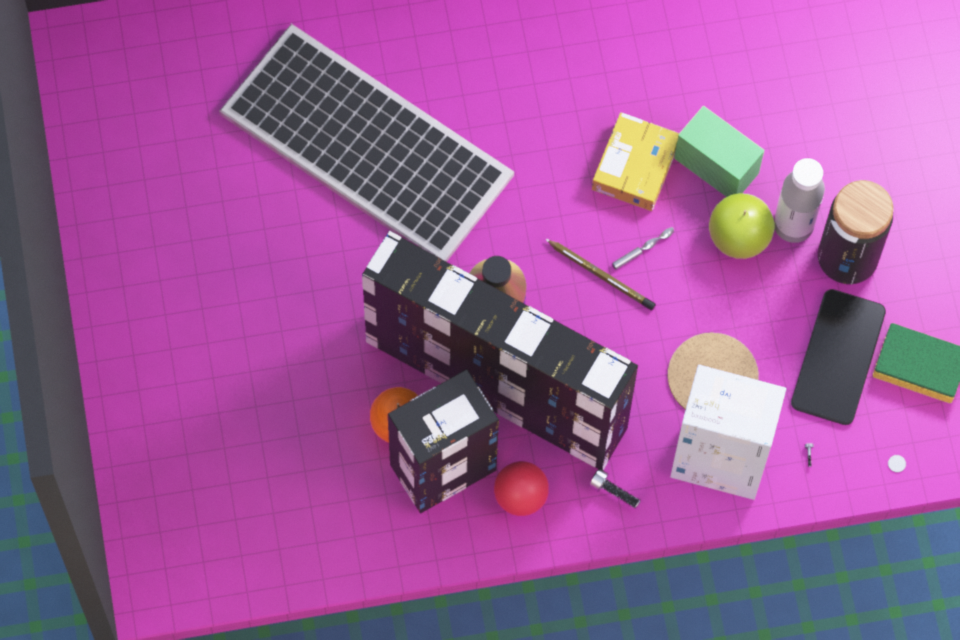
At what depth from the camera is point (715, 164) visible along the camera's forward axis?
3397 mm

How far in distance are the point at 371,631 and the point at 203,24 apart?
1.052 metres

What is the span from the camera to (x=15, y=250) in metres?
2.778

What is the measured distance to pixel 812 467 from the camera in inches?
131.49

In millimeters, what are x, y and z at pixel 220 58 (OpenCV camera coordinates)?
(-285, -287, 3498)

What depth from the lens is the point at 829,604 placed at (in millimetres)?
4263

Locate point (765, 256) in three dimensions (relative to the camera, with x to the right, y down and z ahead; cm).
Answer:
(30.7, -6.8, 342.3)

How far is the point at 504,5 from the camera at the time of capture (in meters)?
3.525

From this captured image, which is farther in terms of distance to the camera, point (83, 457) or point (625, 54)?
point (625, 54)

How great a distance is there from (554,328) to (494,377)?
110mm

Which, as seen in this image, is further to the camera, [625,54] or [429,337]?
[625,54]

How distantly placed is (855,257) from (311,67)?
24.80 inches

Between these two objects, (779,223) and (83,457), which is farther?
(779,223)

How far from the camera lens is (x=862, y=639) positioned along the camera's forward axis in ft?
13.933

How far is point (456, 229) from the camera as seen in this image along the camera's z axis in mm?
3412

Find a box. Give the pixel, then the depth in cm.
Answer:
(443, 441), 316.9 cm

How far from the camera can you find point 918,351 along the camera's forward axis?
3360 mm

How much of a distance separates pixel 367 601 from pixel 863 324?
0.605 meters
